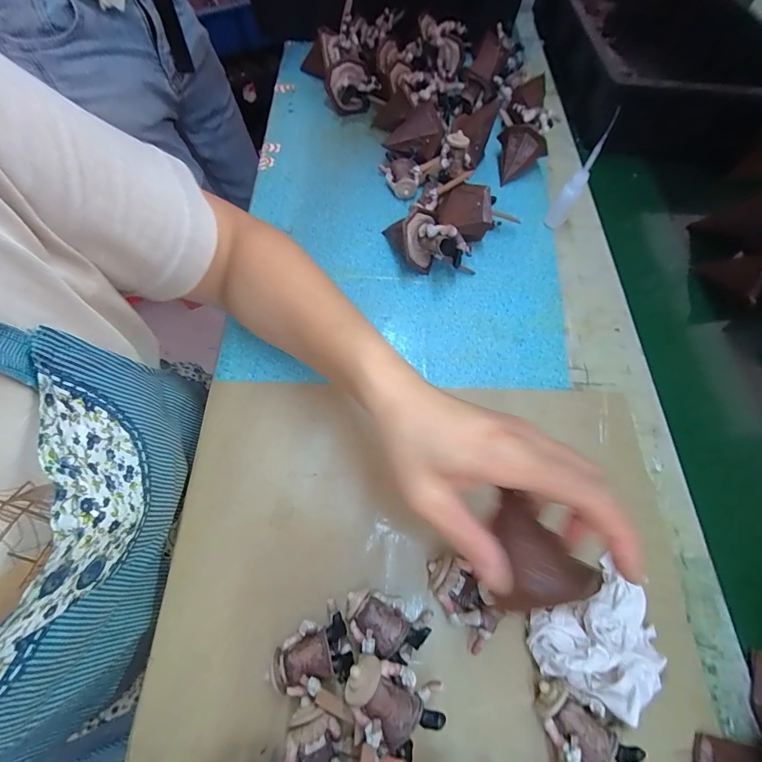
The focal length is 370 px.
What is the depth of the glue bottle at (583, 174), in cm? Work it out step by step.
Edges: (621, 107), (548, 227)
True size ≈ 15.4 cm
Size in the image = sqrt((621 - 548)^2 + (227 - 107)^2) = 140 px
Distance = focal length * true size / size in the image = 370 * 15.4 / 140 = 40.7 cm
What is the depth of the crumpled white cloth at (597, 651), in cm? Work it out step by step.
Edges: (530, 613), (641, 714)
True size ≈ 10.9 cm
Size in the image = sqrt((641 - 530)^2 + (714 - 613)^2) = 150 px
Distance = focal length * true size / size in the image = 370 * 10.9 / 150 = 26.9 cm
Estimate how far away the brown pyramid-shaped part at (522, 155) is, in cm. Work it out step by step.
Edges: (513, 124), (513, 181)
True size ≈ 7.3 cm
Size in the image = 181 - 124 = 57 px
Distance = focal length * true size / size in the image = 370 * 7.3 / 57 = 47.4 cm
